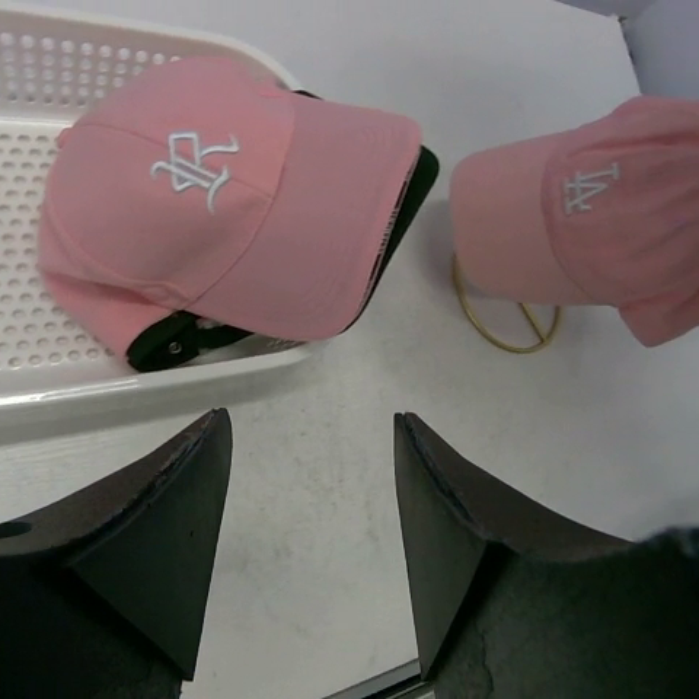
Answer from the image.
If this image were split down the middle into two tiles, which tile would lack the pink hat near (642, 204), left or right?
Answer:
left
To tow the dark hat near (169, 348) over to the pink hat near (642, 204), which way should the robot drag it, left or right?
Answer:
right
